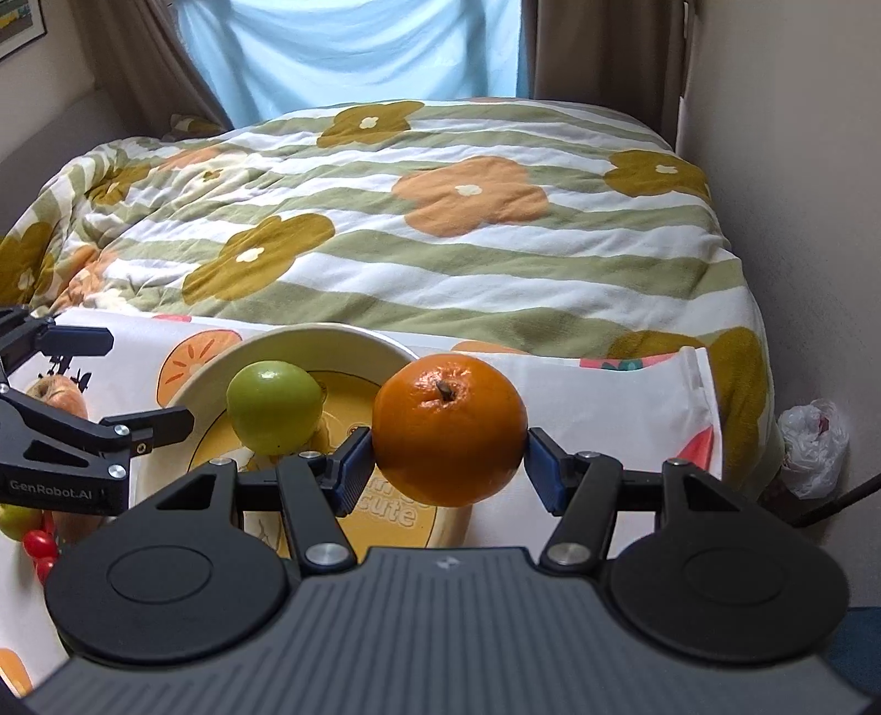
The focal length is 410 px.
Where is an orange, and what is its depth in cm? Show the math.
Position in the image: (447, 418)
Opposite edges: (372, 430), (526, 430)
Apparent size = 526 - 372 = 154 px
Physical size ≈ 4.9 cm
Distance from the camera = focal length * physical size / apparent size = 410 * 4.9 / 154 = 13.0 cm
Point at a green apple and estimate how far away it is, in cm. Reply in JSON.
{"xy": [273, 400], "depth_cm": 19.4}
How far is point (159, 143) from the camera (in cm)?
116.8
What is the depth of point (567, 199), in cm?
69.3
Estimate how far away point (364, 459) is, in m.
0.119
